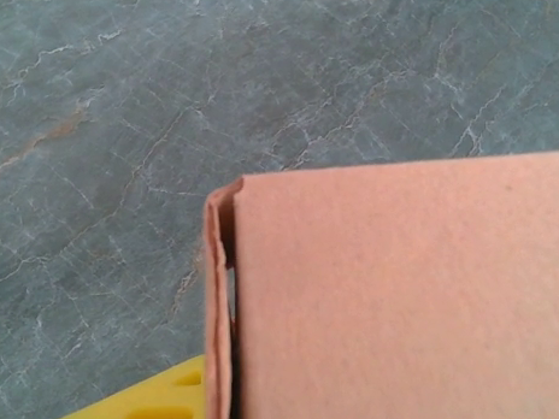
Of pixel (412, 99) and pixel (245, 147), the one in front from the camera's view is pixel (245, 147).
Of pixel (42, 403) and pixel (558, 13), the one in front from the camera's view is pixel (42, 403).
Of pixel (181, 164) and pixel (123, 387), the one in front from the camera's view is pixel (123, 387).
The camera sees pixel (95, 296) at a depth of 0.213 m.
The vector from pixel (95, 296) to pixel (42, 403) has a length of 0.049 m.
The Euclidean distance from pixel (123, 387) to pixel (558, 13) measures 0.424 m.
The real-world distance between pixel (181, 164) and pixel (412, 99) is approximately 0.161 m.
